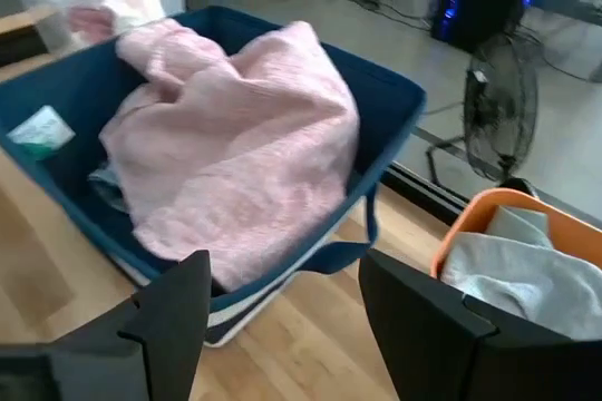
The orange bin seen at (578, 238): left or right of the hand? right
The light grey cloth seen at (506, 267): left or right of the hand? right
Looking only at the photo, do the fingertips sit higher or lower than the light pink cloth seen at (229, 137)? lower
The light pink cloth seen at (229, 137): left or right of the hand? left
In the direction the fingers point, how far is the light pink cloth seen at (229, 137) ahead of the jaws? 19.5 centimeters
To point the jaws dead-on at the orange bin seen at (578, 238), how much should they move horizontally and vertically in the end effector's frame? right: 24.6 centimeters, down: 7.4 centimeters
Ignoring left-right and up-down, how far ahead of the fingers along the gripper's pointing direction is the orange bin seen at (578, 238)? 16.3 centimeters
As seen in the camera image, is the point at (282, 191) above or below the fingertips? above
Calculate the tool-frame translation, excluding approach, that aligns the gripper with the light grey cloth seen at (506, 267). right: 17.6 centimeters, down: 8.6 centimeters
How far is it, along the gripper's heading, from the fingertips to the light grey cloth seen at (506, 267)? 13.9 centimeters
